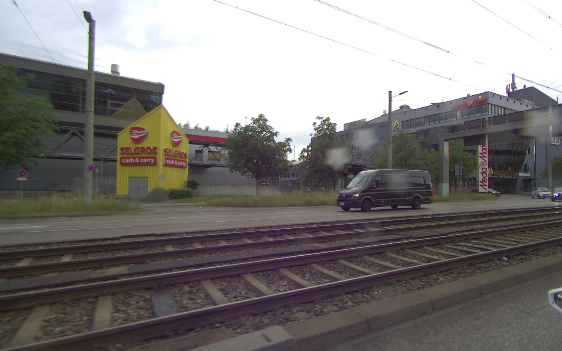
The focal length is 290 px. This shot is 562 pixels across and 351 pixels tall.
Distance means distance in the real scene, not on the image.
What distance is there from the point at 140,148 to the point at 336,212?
2203 centimetres

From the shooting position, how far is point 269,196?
24310 millimetres

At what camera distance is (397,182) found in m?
18.4

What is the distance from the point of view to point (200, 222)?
10.8m

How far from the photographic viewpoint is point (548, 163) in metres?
64.1

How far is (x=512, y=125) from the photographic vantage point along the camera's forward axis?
2722cm

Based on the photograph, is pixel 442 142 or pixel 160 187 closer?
pixel 160 187

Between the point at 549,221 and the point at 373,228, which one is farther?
the point at 549,221

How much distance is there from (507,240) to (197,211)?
47.3ft

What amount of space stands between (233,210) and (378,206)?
9.78 metres

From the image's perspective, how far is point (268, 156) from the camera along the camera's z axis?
27142 mm

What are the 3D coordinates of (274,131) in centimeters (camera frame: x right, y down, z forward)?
(-73, -397, 2592)

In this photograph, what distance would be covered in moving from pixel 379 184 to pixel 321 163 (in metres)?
9.41

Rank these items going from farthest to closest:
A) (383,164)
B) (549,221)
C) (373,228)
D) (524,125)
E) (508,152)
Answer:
(508,152)
(383,164)
(524,125)
(549,221)
(373,228)

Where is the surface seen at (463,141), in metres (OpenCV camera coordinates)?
(20.26, -3.91, 32.29)

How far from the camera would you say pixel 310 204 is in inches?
885

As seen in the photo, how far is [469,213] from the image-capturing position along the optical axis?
13.6 m

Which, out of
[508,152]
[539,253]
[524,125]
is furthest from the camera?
[508,152]

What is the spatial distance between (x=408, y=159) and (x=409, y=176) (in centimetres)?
1477

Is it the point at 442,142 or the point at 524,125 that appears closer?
the point at 524,125

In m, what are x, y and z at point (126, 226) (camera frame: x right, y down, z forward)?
(-5.33, 1.59, 9.78)

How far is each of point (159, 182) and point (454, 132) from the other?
105 ft

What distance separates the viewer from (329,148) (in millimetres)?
29336
